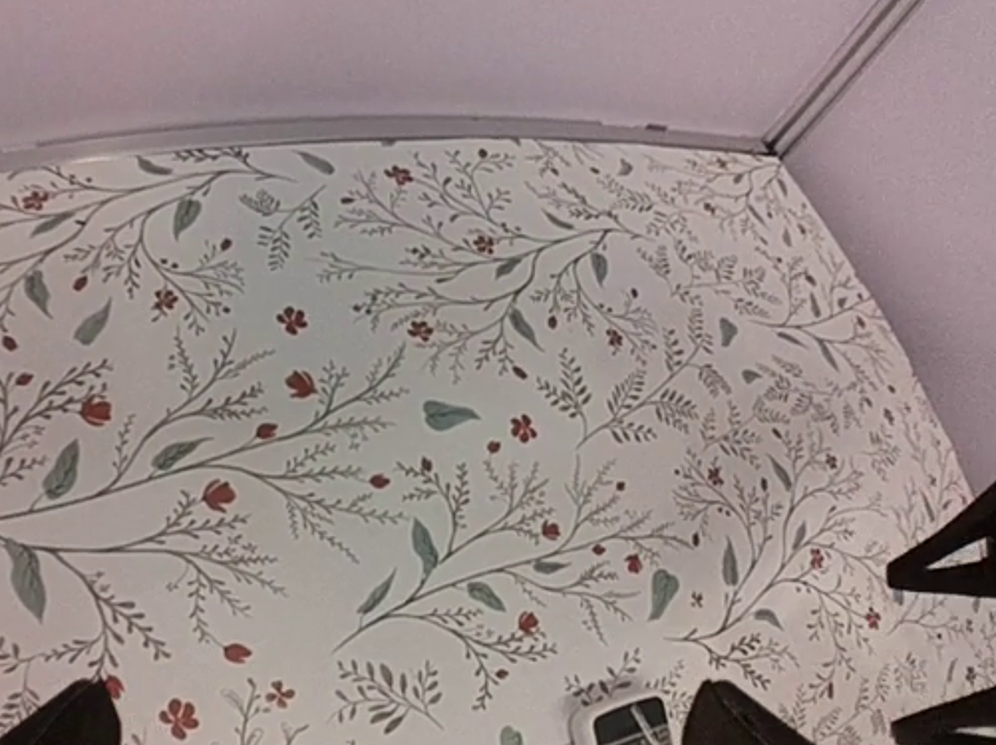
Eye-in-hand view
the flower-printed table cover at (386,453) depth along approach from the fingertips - 237mm.
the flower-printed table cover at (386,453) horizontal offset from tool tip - 8mm left.
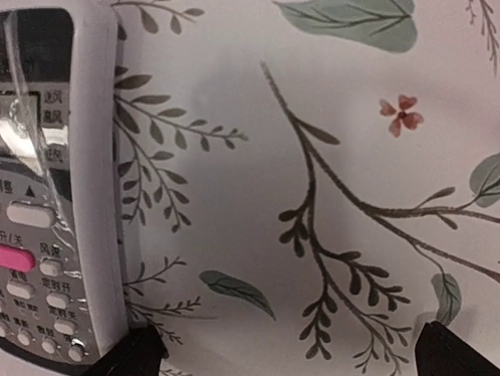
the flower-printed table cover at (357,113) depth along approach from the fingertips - 16mm.
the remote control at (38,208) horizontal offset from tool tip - 61mm left.
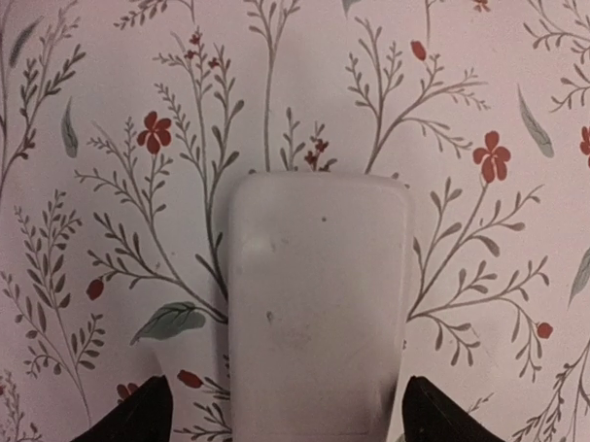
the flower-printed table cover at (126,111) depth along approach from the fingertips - 52mm.
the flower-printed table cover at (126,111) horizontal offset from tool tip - 59mm left.
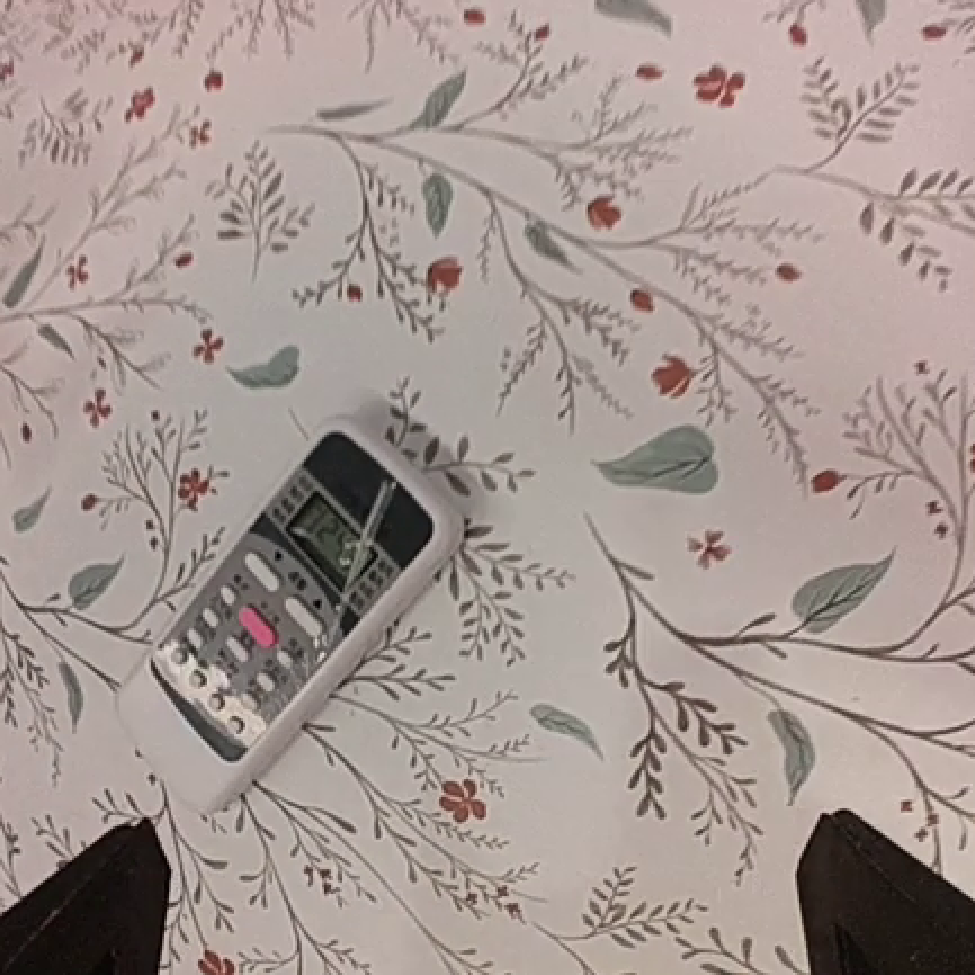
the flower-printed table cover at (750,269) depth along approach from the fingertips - 152mm.
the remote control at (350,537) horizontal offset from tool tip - 35mm left.
